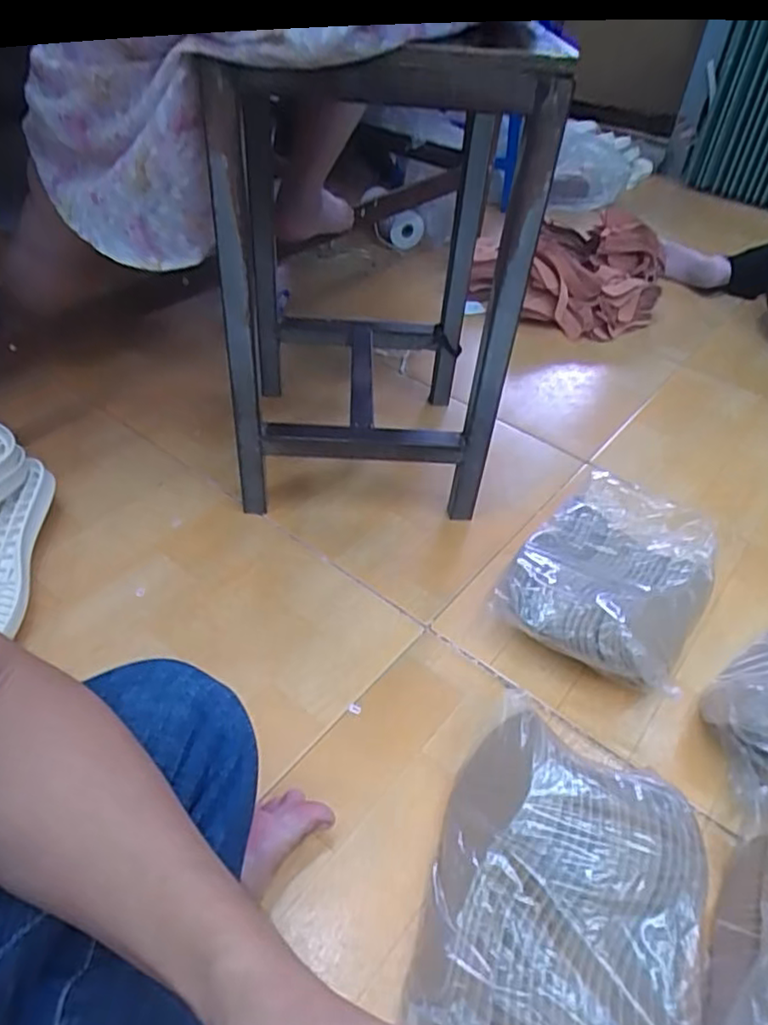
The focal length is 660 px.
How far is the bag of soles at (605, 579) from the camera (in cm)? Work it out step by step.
Edge pixels: (528, 537), (698, 621)
Real span ≈ 21.9 cm
Span in pixels = √((698 − 528)² + (621 − 537)²) = 190 px
Distance from the camera = focal length × real span / span in pixels = 660 × 21.9 / 190 = 76.1 cm
